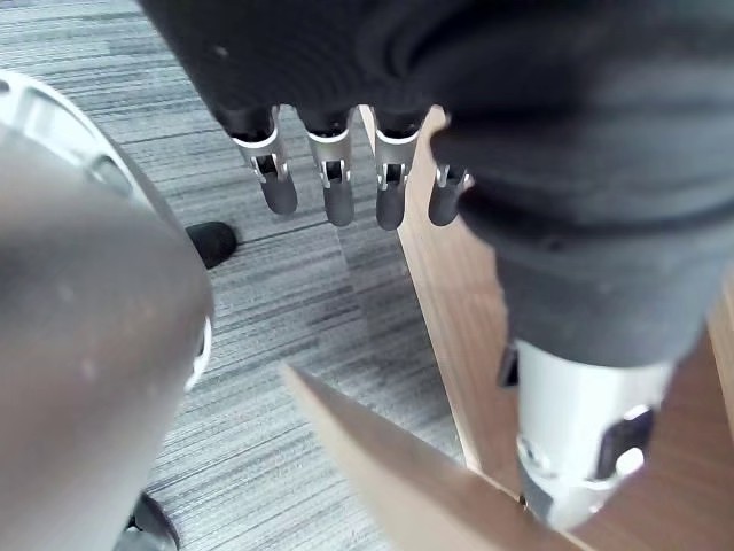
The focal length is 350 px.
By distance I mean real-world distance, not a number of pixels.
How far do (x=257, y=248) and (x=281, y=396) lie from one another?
245mm

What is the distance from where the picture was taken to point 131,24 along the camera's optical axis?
1.700 ft

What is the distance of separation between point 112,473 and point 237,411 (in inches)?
18.66

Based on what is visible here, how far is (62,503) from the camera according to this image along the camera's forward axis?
0.092 metres

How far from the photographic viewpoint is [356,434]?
0.151 meters

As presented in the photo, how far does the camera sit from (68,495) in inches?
3.68

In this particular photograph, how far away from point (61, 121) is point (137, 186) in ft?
0.136

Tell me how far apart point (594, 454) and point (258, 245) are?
56.4 centimetres

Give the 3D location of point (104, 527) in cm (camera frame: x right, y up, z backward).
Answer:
(-8.7, -7.7, -11.0)

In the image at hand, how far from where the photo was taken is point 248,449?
54.8cm

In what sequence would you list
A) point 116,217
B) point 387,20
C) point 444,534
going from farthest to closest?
point 116,217 → point 444,534 → point 387,20

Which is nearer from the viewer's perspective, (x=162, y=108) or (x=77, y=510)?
(x=77, y=510)

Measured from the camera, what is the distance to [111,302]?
0.391 feet

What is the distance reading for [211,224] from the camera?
530 millimetres

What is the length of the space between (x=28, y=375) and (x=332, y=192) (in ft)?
0.401

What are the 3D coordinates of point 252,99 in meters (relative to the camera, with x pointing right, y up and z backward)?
(-0.027, 0.040, -0.075)

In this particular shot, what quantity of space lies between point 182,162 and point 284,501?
0.557 metres

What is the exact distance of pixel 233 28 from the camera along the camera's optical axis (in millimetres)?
55

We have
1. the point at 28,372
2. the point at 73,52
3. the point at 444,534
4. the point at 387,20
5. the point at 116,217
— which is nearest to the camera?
the point at 387,20

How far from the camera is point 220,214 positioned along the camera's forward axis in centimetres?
54.8

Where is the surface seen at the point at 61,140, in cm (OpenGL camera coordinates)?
(-14.4, 6.6, -15.8)

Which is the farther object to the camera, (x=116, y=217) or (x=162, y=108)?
(x=162, y=108)

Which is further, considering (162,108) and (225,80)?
(162,108)
